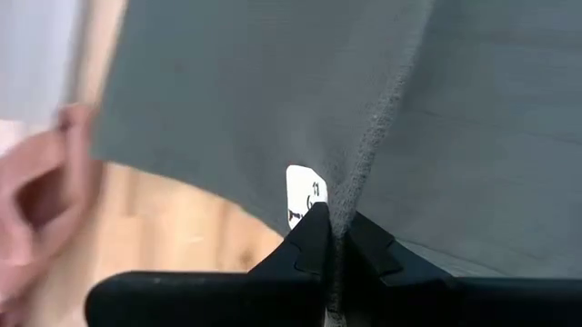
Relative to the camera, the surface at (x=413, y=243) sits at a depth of 0.197 m.
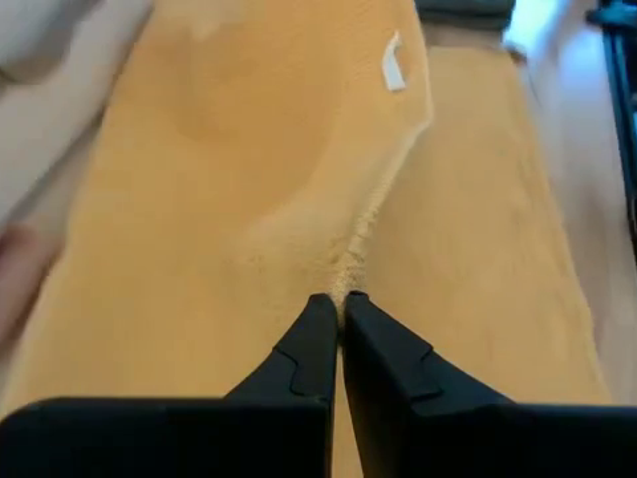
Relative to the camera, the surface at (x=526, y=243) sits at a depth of 0.369 m.
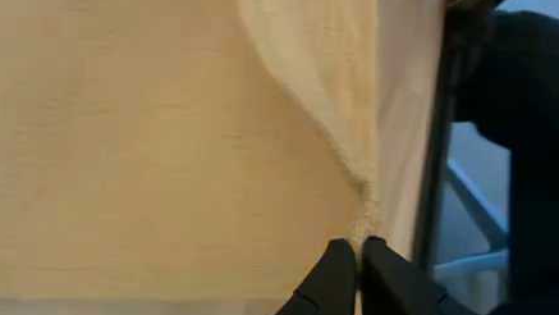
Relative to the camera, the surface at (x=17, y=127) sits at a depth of 0.201 m.
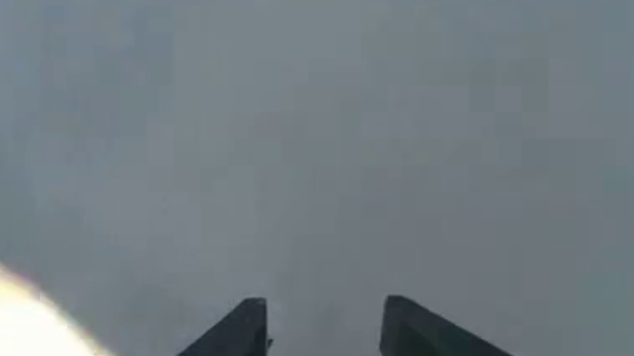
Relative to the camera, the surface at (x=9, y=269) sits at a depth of 0.166 m.
